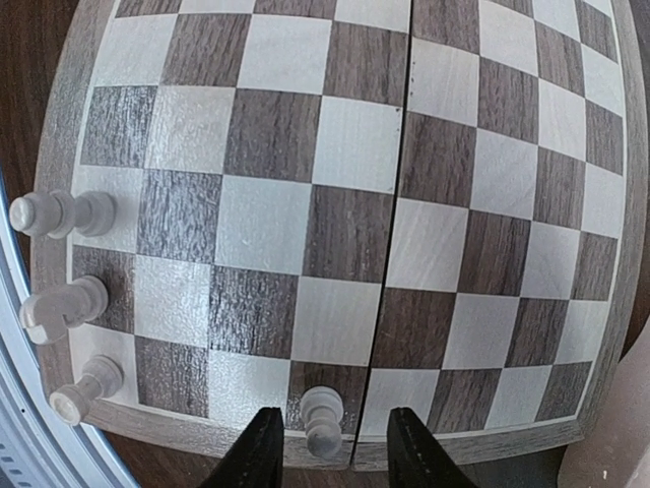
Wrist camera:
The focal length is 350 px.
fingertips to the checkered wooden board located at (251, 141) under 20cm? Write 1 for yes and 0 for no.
1
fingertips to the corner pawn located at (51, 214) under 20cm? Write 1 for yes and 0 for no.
1
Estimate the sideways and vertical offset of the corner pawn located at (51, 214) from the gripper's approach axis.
7.9cm left, 6.4cm up
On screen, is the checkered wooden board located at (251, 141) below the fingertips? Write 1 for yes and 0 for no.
0
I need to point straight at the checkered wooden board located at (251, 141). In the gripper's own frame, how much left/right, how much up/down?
2.8cm left, 7.3cm up
